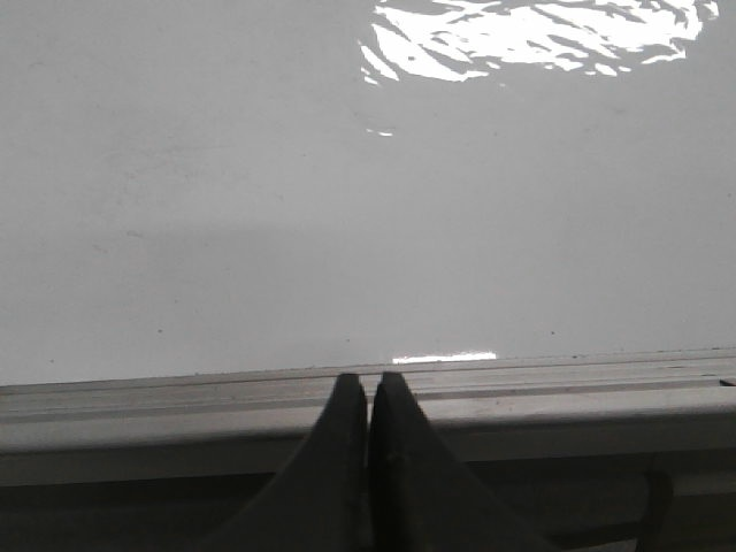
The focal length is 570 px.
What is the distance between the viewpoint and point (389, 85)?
18.7 centimetres

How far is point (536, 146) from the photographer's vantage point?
183 mm

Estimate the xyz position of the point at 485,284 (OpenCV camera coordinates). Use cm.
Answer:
(3.7, 1.0, 17.8)

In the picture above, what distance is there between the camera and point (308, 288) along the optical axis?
18.0 cm

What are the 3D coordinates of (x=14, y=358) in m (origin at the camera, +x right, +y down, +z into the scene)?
(-0.111, 0.033, 0.180)

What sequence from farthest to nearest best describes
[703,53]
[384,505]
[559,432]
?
[703,53]
[559,432]
[384,505]

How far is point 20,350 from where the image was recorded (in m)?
0.180

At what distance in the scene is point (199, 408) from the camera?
0.166m

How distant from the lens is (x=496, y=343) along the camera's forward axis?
0.176 m

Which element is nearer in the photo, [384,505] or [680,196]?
[384,505]

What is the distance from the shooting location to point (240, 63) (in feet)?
0.620

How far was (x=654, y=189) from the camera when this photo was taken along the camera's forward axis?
0.180 meters

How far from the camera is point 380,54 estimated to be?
189 millimetres

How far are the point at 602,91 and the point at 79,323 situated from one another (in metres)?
0.182

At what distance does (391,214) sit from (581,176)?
0.202ft

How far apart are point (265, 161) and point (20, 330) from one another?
0.094 metres

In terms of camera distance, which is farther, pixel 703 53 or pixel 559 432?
pixel 703 53

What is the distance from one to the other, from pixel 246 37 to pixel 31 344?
12.0 centimetres

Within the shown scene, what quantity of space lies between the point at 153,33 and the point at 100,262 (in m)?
0.078

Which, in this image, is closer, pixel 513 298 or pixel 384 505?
pixel 384 505

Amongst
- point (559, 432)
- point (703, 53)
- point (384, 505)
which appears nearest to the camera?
point (384, 505)

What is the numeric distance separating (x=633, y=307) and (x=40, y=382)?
0.606ft

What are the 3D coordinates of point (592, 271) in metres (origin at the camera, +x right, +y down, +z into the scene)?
(0.070, 0.006, 0.178)
